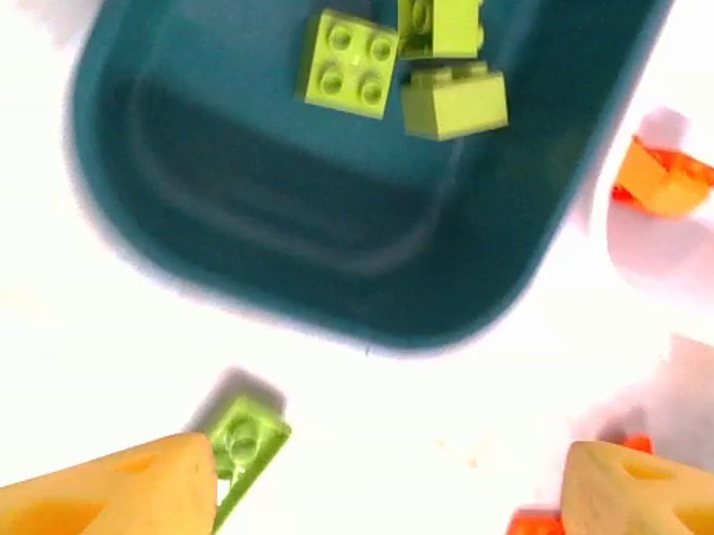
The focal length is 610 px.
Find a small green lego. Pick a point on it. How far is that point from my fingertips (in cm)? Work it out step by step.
Where the fingertips would meet: at (391, 467), depth ≈ 9.4 cm
Small green lego: at (350, 54), depth ≈ 22.1 cm
Forward = object depth - fingertip depth = 22.1 - 9.4 = 12.7 cm
Right of the fingertips ≈ -1.4 cm
Down from the fingertips ≈ -10.4 cm
Distance = √(forward² + right² + down²) = √(12.7² + (-1.4)² + (-10.4)²) = 16.5 cm
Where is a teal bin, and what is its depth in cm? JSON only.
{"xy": [343, 224], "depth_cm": 25.6}
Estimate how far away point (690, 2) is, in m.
0.30
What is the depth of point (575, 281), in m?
0.32
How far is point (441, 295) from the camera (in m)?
0.24
